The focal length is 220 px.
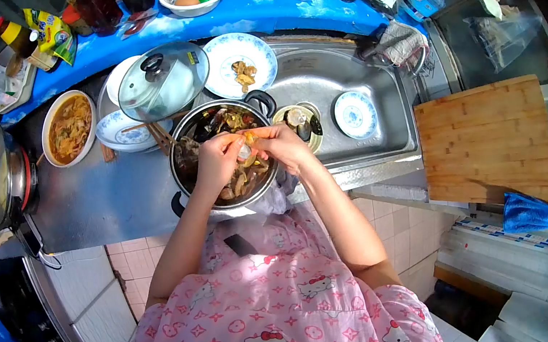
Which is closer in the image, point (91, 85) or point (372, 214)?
point (91, 85)

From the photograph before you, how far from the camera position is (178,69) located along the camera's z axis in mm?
410

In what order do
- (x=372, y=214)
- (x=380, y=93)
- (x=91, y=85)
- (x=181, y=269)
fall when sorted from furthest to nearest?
(x=372, y=214), (x=380, y=93), (x=91, y=85), (x=181, y=269)

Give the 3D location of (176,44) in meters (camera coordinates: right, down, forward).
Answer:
(-0.231, -0.324, 0.445)

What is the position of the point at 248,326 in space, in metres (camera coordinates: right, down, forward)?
(-0.027, 0.179, 0.207)

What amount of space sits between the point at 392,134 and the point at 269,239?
0.704 metres

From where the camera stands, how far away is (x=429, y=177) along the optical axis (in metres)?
0.684

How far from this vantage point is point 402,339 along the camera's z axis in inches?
6.25

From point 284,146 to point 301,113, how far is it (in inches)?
17.71

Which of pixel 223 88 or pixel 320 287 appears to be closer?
pixel 320 287

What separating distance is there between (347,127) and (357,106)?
109 millimetres

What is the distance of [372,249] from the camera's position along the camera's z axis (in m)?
0.330

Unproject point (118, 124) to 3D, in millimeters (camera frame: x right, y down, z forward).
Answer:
(-391, -131, 454)

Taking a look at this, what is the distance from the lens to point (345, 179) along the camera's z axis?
635mm

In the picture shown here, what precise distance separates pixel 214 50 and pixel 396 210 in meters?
1.772

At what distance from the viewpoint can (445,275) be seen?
1524 mm

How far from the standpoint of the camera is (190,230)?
324mm

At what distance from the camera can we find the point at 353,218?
33.7cm

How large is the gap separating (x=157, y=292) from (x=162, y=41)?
54.8cm

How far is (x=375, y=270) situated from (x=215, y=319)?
260mm

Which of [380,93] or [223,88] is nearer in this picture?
[223,88]

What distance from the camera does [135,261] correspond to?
1193 millimetres

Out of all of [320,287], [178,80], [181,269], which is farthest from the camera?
[178,80]
